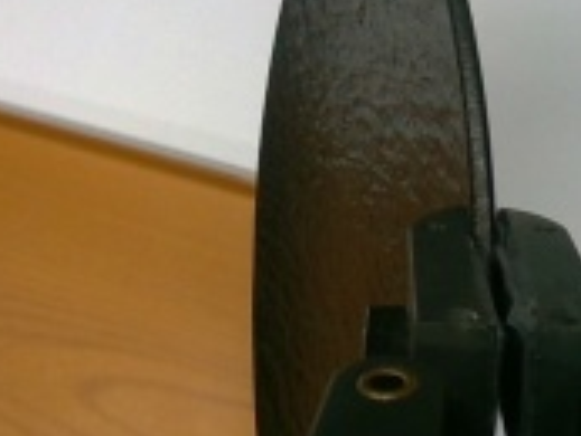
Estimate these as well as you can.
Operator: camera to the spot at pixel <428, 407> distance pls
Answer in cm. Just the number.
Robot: 6.6
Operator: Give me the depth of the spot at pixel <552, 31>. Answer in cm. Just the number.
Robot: 33.6
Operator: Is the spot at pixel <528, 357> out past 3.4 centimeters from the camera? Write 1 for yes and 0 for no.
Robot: 1
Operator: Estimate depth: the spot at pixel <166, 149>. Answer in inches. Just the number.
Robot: 15.6
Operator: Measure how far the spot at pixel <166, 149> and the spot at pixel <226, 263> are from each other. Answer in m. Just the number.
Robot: 0.071
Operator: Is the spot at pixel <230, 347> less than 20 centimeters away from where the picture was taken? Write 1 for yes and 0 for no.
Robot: 0
